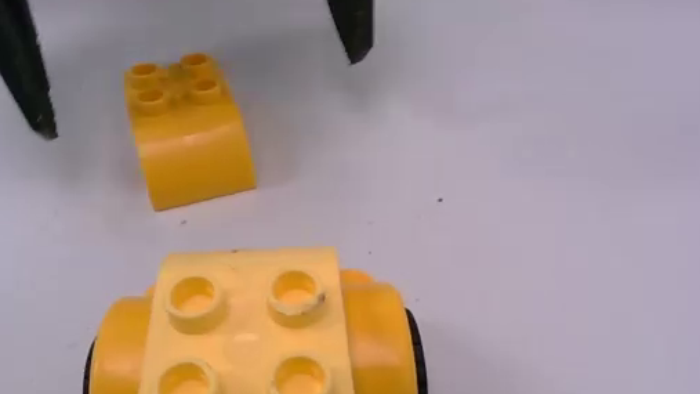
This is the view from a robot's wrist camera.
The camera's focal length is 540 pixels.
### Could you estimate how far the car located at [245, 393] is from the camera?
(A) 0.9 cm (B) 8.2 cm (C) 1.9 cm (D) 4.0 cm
B

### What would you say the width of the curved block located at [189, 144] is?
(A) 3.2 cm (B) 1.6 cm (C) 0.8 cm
A

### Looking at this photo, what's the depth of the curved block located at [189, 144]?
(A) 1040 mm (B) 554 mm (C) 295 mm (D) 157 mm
D

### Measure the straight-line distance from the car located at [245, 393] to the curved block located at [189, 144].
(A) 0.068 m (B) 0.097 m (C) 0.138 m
B

